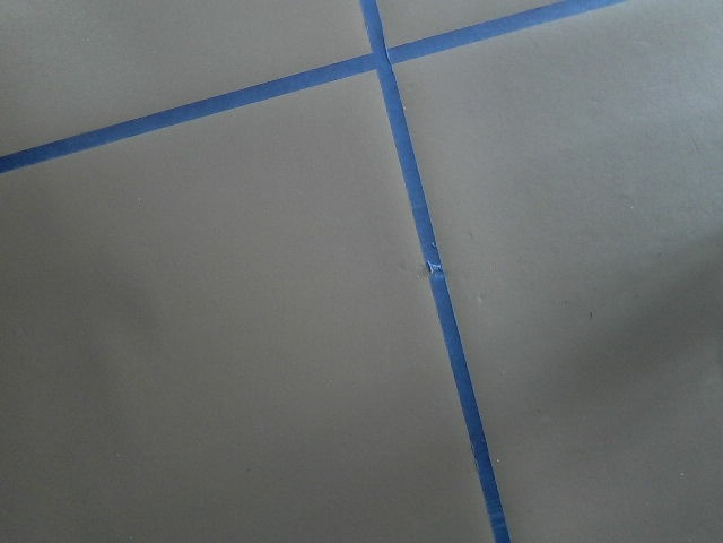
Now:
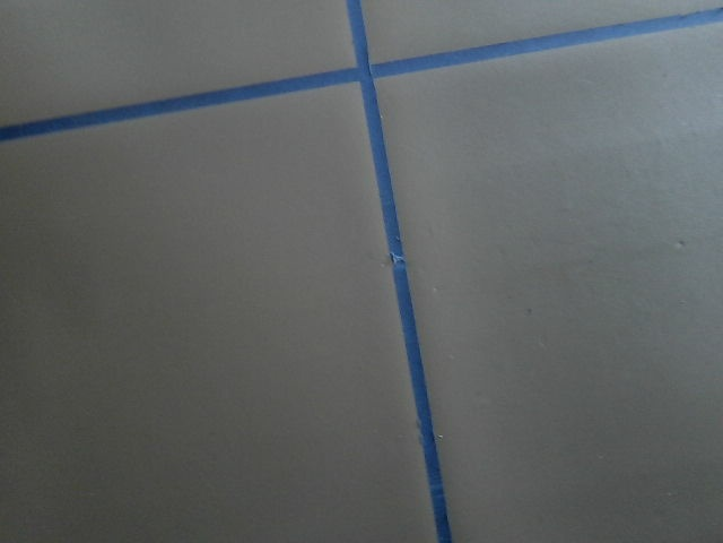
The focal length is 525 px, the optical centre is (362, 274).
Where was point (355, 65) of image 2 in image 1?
[370, 50]
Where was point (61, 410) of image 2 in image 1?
[87, 455]
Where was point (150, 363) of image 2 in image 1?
[175, 401]
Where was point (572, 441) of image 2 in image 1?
[647, 458]
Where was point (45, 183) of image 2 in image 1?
[46, 216]
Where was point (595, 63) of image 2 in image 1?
[652, 20]
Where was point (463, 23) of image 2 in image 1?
out of view
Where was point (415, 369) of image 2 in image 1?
[463, 389]
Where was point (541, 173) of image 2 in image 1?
[595, 156]
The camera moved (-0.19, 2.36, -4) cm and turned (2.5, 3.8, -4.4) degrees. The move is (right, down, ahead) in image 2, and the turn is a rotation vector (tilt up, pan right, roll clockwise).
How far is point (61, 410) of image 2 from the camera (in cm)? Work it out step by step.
In image 1: (87, 455)
Lens distortion: small
With the camera's turn undone = (87, 455) rotated by (-2.5, -3.8, 4.4) degrees = (21, 464)
Shift in y = 464 - 410 = 54 px
Pixels from centre = 464 - 274 = 190 px
Depth = (focal length · move down - pixels from centre · move ahead) / shift = (525 · 2.36 - 190 · (-4)) / 54 = (1239 - (-760)) / 54 = 1999 / 54 = 37.0 cm
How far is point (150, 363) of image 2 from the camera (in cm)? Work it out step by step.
In image 1: (175, 401)
Lens distortion: small
With the camera's turn undone = (175, 401) rotated by (-2.5, -3.8, 4.4) degrees = (122, 413)
Shift in y = 413 - 363 = 50 px
Pixels from centre = 413 - 274 = 139 px
Depth = (focal length · move down - pixels from centre · move ahead) / shift = (525 · 2.36 - 139 · (-4)) / 50 = (1239 - (-556)) / 50 = 1795 / 50 = 35.9 cm
